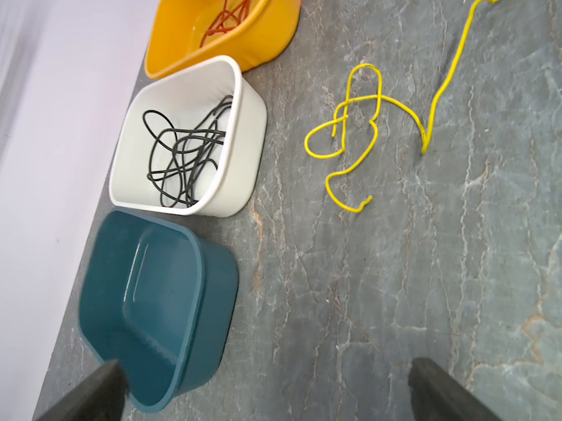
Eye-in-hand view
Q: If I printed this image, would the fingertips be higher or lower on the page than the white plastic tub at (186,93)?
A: lower
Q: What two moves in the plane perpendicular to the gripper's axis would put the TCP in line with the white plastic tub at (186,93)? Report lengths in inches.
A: 3.8 in left and 2.0 in up
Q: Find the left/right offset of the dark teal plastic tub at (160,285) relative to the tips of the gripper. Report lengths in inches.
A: 5.3 in left
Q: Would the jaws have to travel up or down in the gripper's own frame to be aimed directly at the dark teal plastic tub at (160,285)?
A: down
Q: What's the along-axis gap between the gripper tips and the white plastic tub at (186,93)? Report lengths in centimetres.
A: about 35.3 cm
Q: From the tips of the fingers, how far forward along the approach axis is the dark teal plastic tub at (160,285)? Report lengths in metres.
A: about 0.253 m
